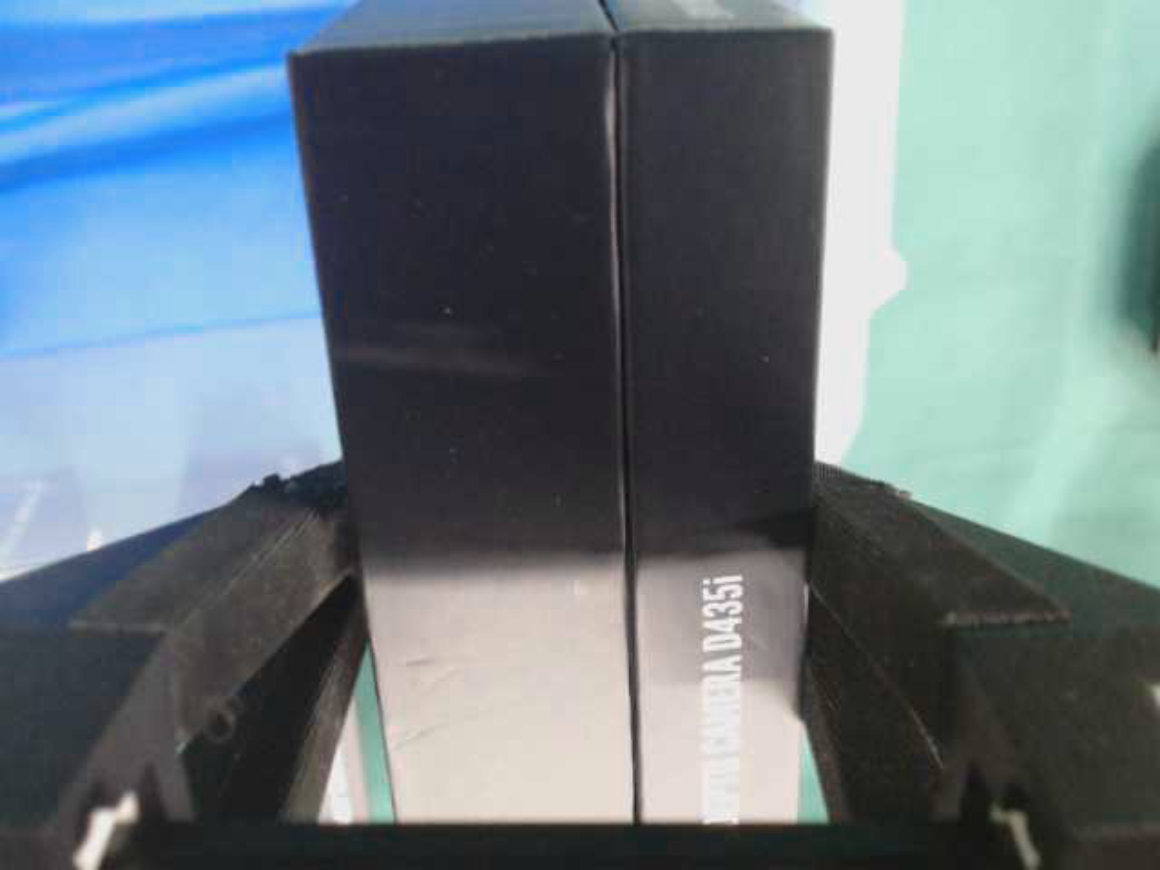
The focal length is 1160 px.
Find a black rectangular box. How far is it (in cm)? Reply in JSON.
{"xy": [457, 136], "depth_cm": 10.6}
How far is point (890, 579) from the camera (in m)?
0.109
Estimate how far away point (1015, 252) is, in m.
0.501
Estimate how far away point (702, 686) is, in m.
0.138
